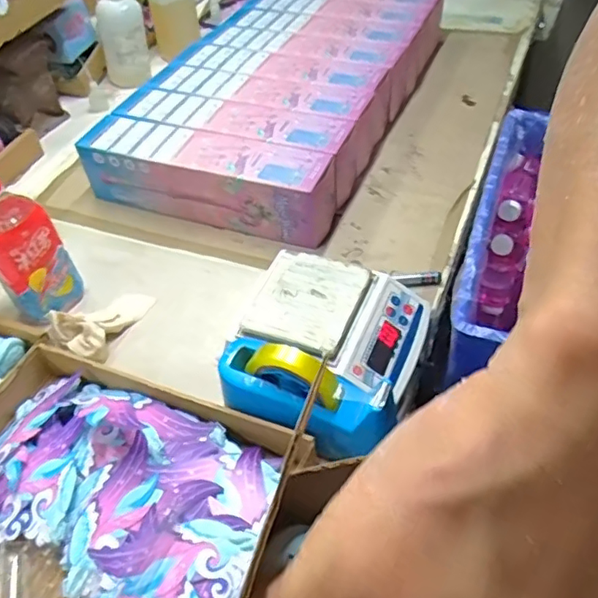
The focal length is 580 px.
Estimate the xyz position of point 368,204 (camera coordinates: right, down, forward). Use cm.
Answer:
(11.4, -15.6, 96.4)

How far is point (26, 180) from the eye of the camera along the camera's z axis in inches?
40.89

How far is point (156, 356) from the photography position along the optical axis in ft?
2.612

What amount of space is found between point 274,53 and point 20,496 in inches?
33.99

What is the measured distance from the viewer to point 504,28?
4.510 feet

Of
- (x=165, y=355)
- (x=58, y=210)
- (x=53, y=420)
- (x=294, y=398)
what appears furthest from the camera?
(x=58, y=210)

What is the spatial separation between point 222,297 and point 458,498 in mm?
738

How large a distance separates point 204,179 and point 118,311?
0.764 ft

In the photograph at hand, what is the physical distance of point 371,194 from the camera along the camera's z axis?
979 millimetres

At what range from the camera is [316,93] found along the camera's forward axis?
3.247 ft

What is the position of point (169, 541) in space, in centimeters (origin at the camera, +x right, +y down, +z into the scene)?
(-13.0, 24.4, 58.7)

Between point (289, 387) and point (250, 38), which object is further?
point (250, 38)

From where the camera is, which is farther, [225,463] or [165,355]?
[165,355]

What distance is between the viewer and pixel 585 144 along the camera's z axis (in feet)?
0.542

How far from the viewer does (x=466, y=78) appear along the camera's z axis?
1.223 metres

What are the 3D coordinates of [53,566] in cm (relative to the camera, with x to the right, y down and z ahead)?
(-24.8, 27.0, 59.0)

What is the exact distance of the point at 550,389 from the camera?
130 mm

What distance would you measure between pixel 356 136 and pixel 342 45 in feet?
0.865

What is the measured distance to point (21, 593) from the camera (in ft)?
1.822

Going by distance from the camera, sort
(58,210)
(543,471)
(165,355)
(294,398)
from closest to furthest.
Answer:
(543,471), (294,398), (165,355), (58,210)

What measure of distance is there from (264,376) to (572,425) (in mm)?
515

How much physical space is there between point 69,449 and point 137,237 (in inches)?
15.72

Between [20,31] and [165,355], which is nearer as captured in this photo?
[165,355]
